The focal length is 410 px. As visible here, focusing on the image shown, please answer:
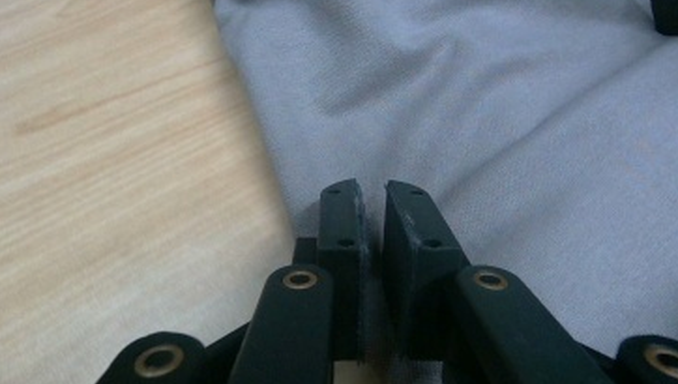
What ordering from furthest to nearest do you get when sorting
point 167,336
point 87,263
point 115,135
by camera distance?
point 115,135 → point 87,263 → point 167,336

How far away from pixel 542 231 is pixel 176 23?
15.6 centimetres

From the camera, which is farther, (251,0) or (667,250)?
(251,0)

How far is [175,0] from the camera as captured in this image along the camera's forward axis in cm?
17.5

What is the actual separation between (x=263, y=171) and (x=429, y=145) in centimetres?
5.0

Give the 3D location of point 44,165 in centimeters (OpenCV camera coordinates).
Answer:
(-9.6, -0.9, 13.1)

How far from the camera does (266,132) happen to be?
0.400ft

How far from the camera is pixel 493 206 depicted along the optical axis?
102 mm

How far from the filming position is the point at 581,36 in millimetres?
151

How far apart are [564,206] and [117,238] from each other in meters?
0.12

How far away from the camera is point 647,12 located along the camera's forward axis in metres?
0.16

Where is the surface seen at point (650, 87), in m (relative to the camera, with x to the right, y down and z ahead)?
(0.098, -0.033, 0.129)

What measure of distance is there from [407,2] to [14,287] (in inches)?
6.27

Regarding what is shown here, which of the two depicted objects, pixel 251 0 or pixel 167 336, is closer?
pixel 167 336

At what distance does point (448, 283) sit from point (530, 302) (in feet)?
0.04

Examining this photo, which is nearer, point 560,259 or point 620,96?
point 560,259

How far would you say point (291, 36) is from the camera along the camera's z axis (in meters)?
0.15

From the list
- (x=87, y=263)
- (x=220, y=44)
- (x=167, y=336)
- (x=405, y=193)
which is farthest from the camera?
(x=220, y=44)

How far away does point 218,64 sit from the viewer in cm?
15.4

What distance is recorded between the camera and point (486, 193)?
103 mm

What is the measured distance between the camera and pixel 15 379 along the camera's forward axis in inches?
3.81

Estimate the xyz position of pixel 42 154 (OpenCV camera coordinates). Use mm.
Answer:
(-98, -12, 133)

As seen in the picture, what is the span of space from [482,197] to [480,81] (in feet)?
0.15
